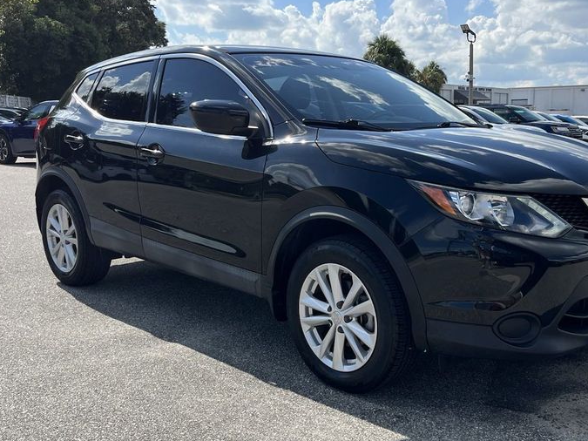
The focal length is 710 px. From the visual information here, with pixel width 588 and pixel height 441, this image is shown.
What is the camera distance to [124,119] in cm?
497

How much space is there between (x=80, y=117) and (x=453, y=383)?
3403 mm

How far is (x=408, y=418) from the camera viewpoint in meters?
3.22

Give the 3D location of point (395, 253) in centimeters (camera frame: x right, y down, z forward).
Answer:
(45, 14, 314)

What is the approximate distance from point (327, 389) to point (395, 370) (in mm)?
461

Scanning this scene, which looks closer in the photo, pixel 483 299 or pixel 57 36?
pixel 483 299

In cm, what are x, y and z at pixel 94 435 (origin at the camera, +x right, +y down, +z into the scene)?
(-87, 94, 317)

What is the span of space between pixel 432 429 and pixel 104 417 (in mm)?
1512

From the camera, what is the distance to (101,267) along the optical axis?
18.2ft

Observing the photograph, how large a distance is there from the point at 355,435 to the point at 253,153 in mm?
1575

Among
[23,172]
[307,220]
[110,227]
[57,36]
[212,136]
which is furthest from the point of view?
[57,36]

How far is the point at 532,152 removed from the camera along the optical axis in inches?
133

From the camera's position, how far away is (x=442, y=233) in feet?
9.86

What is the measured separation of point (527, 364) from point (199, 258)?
1.98 m

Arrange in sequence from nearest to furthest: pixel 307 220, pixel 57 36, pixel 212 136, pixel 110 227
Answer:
1. pixel 307 220
2. pixel 212 136
3. pixel 110 227
4. pixel 57 36

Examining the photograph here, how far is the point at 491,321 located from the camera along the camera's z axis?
2.97m

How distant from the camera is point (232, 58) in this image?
4.27m

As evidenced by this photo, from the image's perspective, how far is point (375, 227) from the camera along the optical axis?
321 centimetres

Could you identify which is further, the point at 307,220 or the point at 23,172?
the point at 23,172

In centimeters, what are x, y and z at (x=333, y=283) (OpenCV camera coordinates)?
(19, 31, 344)

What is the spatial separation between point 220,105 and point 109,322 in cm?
186

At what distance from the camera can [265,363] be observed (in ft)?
13.0
